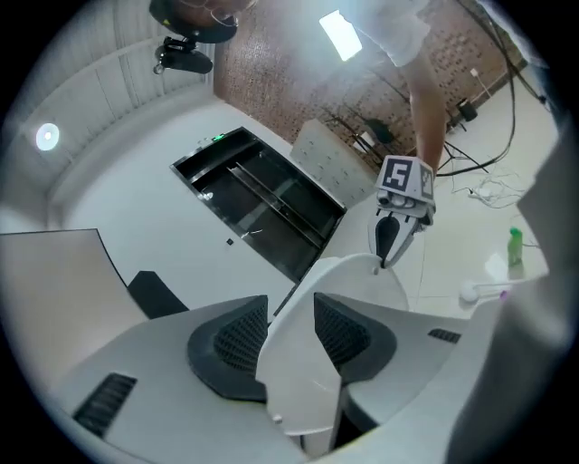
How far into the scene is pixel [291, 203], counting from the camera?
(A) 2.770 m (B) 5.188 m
A
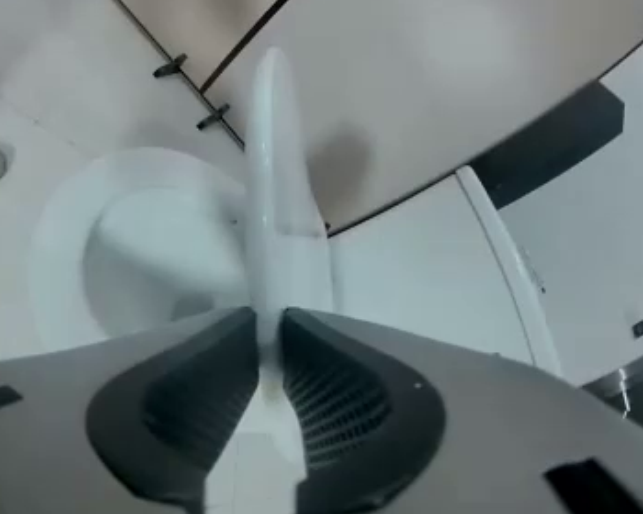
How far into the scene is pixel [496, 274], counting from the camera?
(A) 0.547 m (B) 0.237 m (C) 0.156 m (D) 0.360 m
D
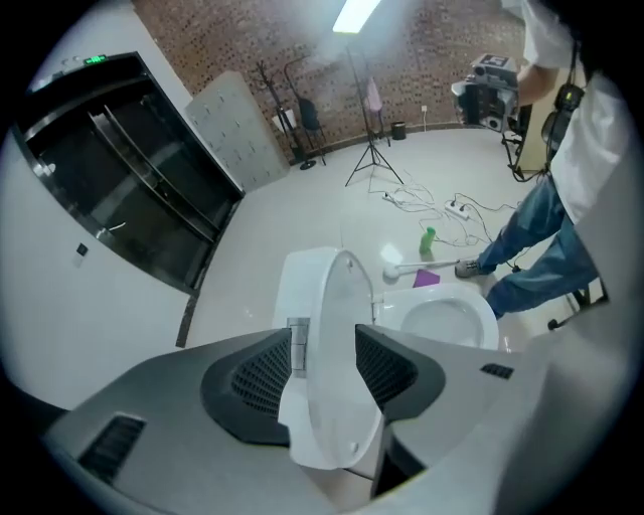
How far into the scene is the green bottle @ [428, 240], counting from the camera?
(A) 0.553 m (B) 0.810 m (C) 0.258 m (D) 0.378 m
B
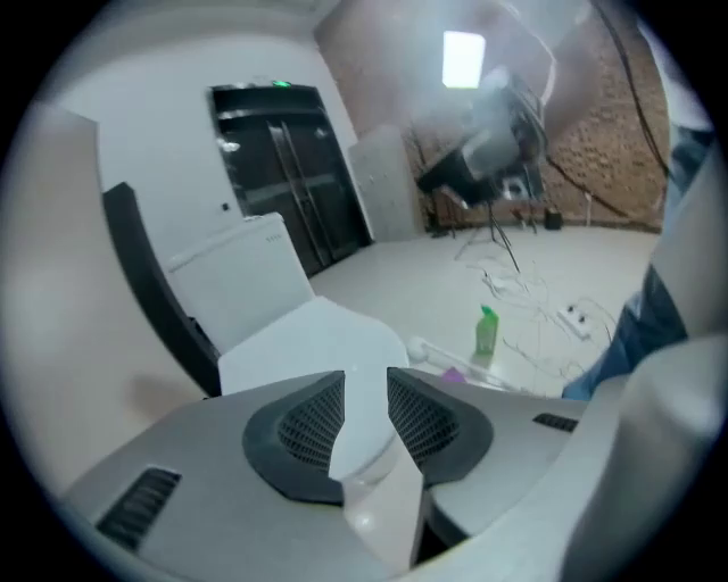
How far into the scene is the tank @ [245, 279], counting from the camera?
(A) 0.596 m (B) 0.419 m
B
